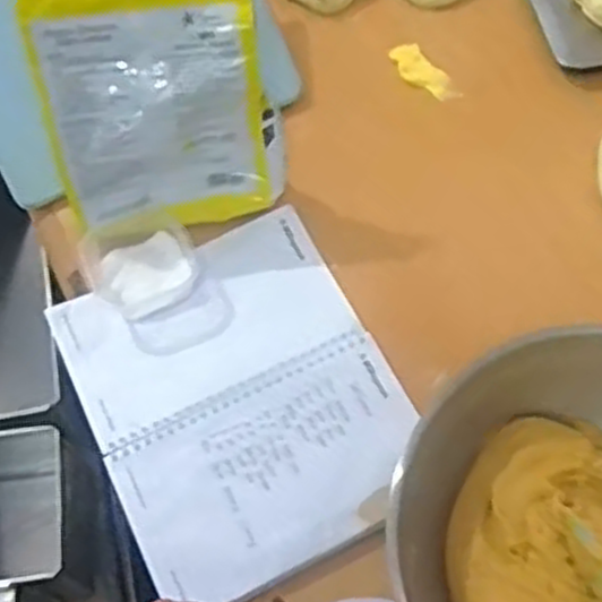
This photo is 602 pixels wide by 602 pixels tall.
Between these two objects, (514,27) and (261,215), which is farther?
(514,27)

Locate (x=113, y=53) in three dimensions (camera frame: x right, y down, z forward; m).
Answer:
(-0.129, -0.171, 0.621)

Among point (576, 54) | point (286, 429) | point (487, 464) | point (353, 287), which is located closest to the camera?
point (487, 464)

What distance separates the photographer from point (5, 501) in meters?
0.889

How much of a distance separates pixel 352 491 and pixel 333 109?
392 mm

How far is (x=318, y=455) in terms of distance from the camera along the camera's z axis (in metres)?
0.611

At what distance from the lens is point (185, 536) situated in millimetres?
586

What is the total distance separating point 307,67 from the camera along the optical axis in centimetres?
83.3

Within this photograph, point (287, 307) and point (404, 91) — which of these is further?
point (404, 91)

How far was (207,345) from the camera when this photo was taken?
0.664m

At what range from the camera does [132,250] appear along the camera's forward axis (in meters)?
0.700

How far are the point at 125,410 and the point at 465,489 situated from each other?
9.91 inches

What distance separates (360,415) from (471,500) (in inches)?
4.22

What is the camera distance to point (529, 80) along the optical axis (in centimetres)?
79.7

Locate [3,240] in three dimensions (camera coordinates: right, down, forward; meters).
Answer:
(-0.288, -0.059, 0.878)

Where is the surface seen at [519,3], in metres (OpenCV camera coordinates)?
(0.204, -0.276, 0.808)

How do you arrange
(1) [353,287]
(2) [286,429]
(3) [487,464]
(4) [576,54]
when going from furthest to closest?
(4) [576,54], (1) [353,287], (2) [286,429], (3) [487,464]

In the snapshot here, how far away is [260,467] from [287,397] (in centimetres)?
5.5

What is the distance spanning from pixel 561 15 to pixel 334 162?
24.5cm

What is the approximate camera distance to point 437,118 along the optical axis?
0.821 meters

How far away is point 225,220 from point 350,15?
0.263 m

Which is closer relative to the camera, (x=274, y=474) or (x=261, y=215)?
(x=274, y=474)

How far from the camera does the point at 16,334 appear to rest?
0.896m
